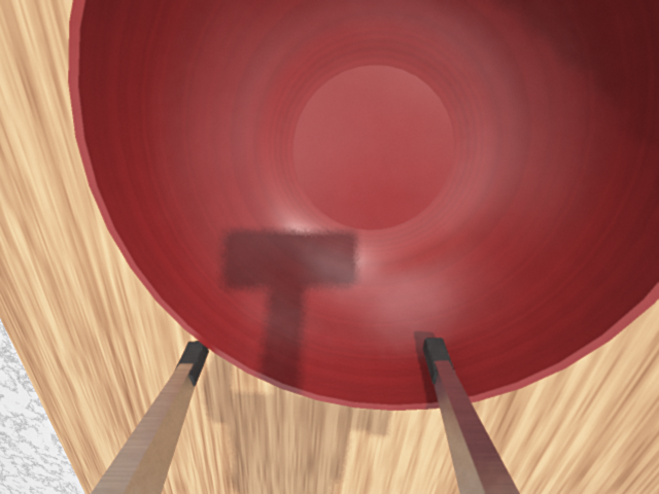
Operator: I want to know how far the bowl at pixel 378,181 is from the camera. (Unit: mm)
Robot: 139 mm
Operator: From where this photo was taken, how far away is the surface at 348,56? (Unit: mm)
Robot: 120 mm
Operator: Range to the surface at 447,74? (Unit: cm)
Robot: 11.7 cm
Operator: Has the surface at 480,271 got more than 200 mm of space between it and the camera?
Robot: no
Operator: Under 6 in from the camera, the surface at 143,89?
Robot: yes
